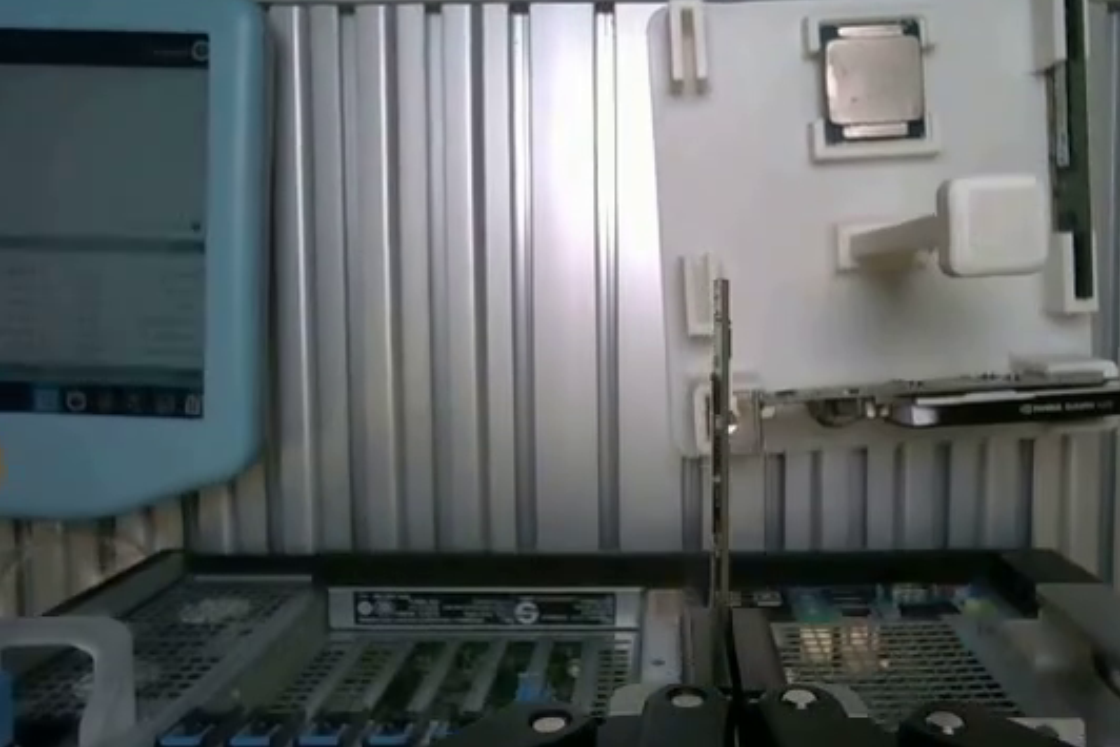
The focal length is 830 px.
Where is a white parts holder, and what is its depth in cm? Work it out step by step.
Pixel: (986, 230)
Edge pixels: (944, 182), (944, 270)
Apparent size = 270 - 182 = 88 px
Actual size: about 2.6 cm
Depth = focal length * actual size / apparent size = 830 * 2.6 / 88 = 24.5 cm
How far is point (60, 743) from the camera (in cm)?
24.3
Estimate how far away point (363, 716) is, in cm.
27.2
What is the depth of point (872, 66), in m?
0.364
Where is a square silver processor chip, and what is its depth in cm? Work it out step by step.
Pixel: (872, 59)
Edge pixels: (870, 23), (877, 137)
Apparent size = sqrt((877 - 870)^2 + (137 - 23)^2) = 114 px
Actual size: about 5.0 cm
Depth = focal length * actual size / apparent size = 830 * 5.0 / 114 = 36.4 cm
